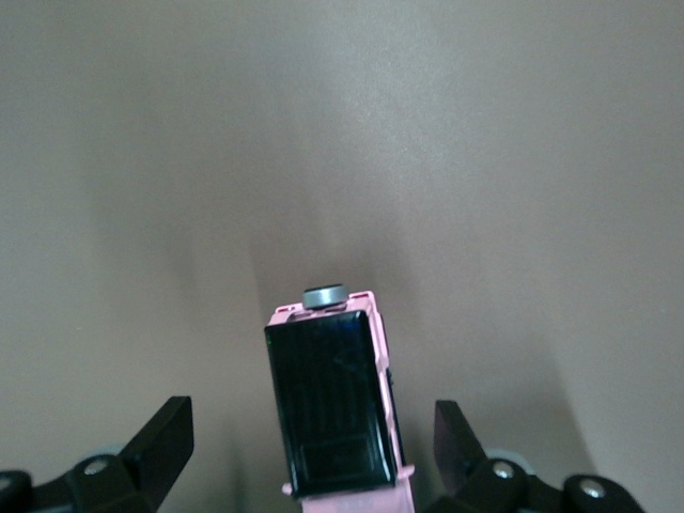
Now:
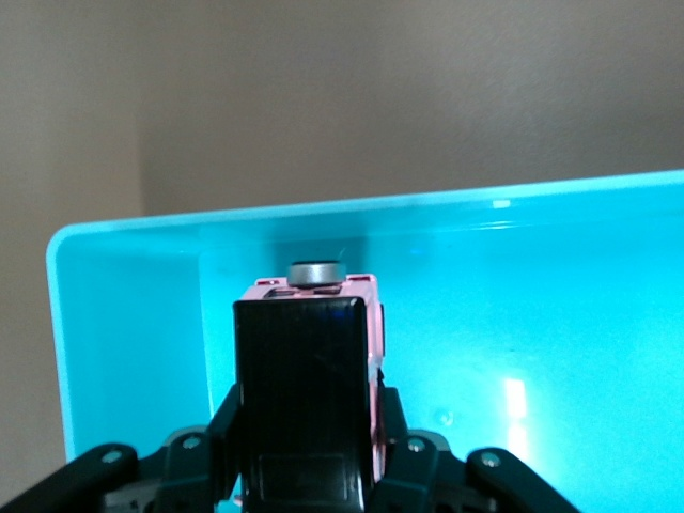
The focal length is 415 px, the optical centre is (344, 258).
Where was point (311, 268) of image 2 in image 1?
moved
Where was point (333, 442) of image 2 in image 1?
moved
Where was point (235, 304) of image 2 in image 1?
moved
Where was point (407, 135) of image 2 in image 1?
[273, 474]
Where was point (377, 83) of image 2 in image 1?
[228, 422]
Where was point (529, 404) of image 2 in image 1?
out of view
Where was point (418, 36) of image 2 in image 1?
[260, 366]
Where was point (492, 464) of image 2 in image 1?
on the gripper
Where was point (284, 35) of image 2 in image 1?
[116, 383]
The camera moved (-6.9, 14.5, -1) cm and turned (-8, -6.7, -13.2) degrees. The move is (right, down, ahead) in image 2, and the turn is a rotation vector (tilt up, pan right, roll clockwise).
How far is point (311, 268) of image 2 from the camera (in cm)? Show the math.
In image 1: it moved, so can't triangulate
Depth ~ 14.2 cm
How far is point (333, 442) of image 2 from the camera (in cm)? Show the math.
In image 1: it moved, so can't triangulate
Depth ~ 12.5 cm
